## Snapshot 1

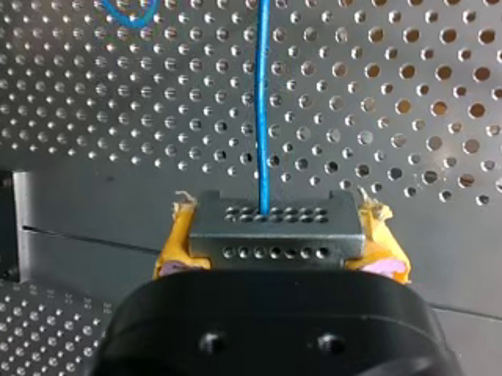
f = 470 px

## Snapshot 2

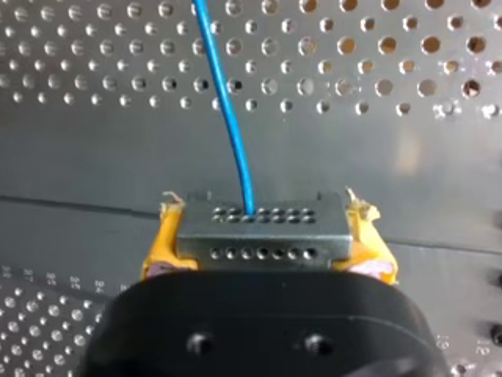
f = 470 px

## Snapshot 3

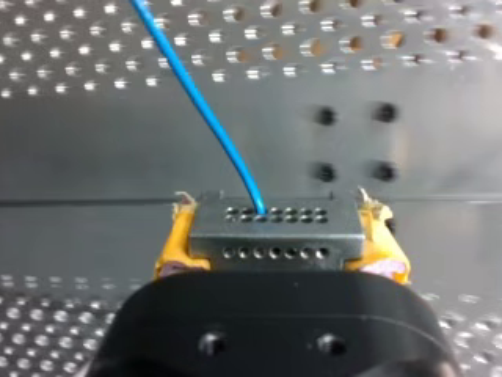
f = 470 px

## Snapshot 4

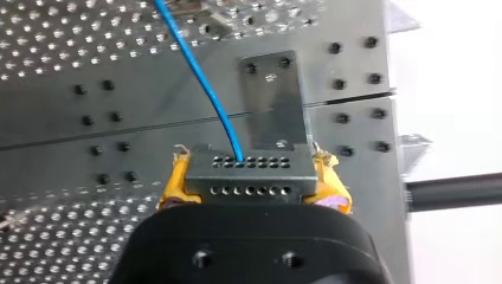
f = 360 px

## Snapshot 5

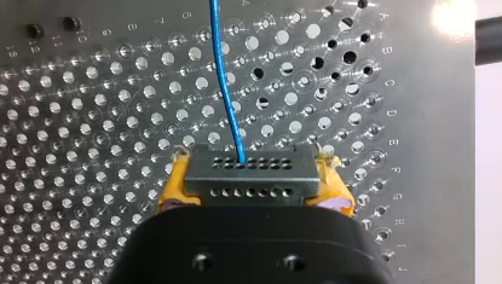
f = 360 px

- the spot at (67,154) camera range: 297 mm
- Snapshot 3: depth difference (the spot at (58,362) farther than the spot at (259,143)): 79 mm
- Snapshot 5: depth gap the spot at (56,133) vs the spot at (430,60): 47 mm
